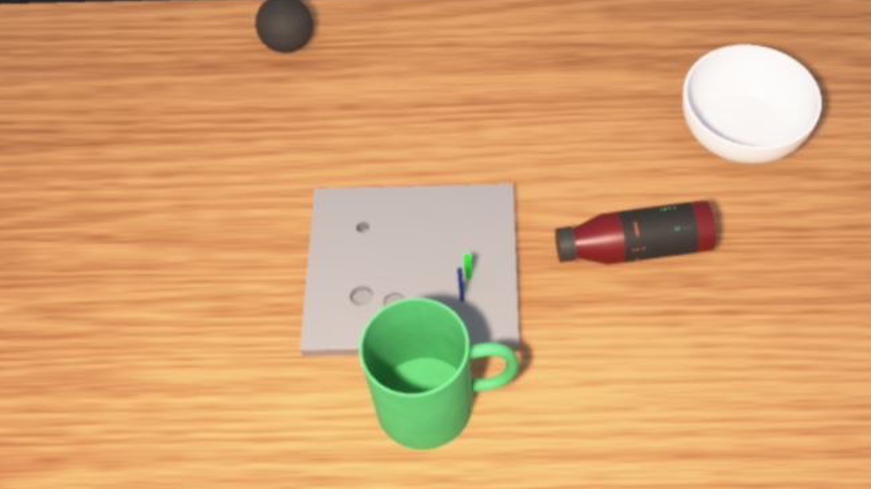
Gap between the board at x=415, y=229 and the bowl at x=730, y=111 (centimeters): 16.8
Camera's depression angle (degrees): 58
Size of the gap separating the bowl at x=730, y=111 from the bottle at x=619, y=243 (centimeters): 5.4
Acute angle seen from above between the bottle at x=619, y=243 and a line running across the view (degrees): 7
